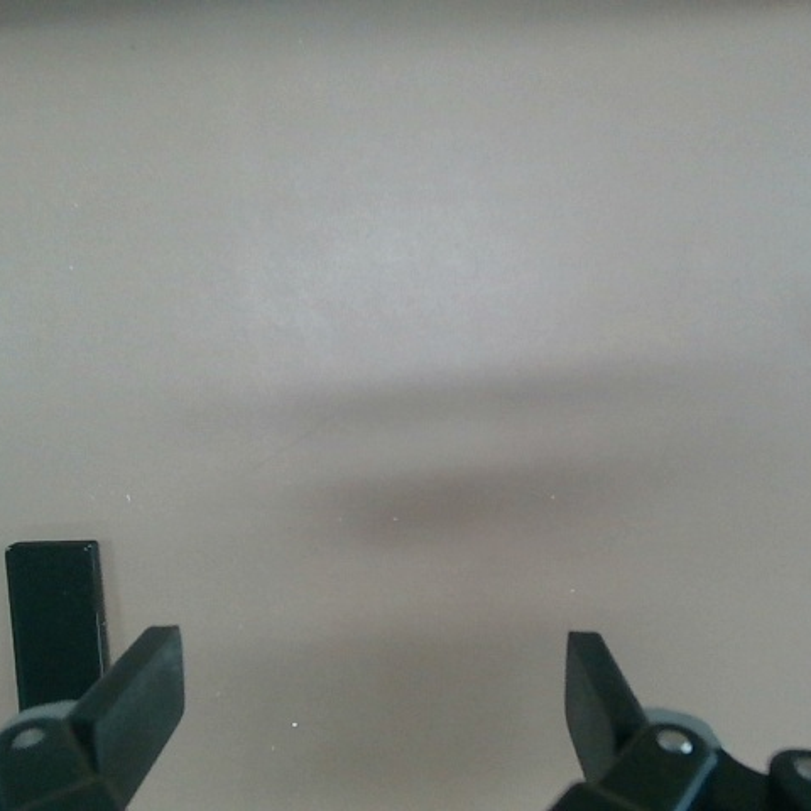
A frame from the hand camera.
From the image, the width of the phone at (x=54, y=619) is estimated at 8 centimetres.
Tip to tip, the phone at (x=54, y=619) measures about 13 centimetres.
The phone at (x=54, y=619) sits 53 centimetres from the camera.
